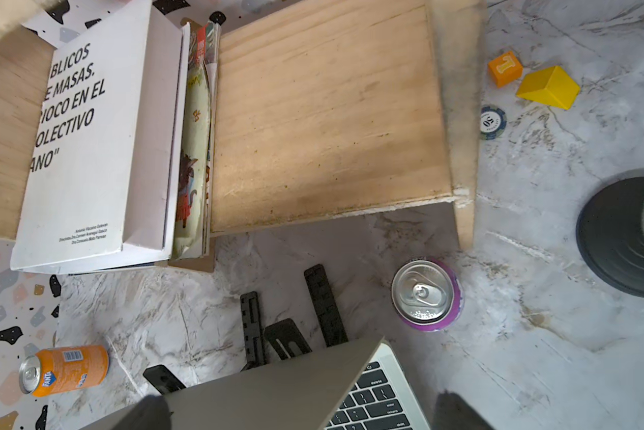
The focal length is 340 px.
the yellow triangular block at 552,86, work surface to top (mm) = 28
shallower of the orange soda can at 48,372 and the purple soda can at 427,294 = purple soda can
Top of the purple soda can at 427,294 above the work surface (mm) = 117
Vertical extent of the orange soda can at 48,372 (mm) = 116
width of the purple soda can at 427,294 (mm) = 60
